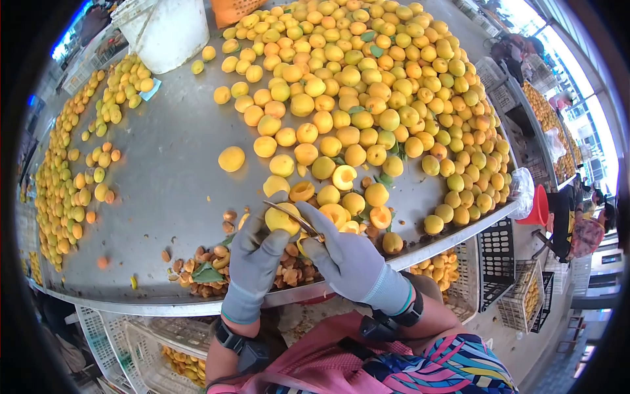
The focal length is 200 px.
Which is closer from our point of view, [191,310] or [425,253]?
[191,310]

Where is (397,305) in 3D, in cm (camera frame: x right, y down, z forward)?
(9.0, 12.5, 21.4)

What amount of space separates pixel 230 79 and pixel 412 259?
0.595 m

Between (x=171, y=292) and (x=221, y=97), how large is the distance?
0.448 metres

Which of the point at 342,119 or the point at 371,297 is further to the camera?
the point at 342,119

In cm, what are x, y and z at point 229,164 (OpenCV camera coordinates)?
(-17.7, -7.3, 34.7)

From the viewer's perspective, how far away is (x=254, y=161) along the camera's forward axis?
39.8 centimetres

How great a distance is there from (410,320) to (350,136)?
35.0cm

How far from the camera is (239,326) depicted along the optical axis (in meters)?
0.223

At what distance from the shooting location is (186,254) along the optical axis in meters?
0.331

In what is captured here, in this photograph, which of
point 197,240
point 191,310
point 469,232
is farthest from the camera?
point 469,232

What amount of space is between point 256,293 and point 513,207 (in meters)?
0.729

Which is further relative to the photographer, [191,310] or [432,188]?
[432,188]

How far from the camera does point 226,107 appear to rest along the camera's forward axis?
400 millimetres

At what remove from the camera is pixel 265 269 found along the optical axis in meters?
0.222

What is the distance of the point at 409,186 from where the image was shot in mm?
432

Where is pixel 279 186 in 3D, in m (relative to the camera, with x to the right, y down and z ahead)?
(-0.080, -0.032, 0.357)

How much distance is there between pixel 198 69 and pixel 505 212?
97.4 centimetres

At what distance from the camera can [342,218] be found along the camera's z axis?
342mm

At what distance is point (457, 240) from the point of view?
0.374 metres

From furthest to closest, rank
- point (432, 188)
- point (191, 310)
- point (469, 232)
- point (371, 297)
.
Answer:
point (432, 188)
point (469, 232)
point (191, 310)
point (371, 297)

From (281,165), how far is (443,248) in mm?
367

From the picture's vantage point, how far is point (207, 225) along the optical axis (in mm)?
355
